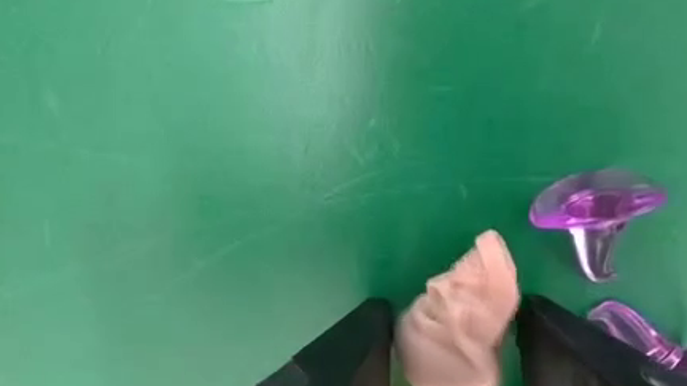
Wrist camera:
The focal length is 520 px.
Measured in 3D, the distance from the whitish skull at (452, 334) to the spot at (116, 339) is 6.8 cm.
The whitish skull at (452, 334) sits 9.0 cm from the camera.
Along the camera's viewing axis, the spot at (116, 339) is 10.9 cm out.
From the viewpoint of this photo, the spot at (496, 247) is 8.8 cm away.
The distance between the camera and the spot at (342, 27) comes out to 8.9 cm.
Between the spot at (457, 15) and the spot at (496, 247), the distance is 4.0 cm.
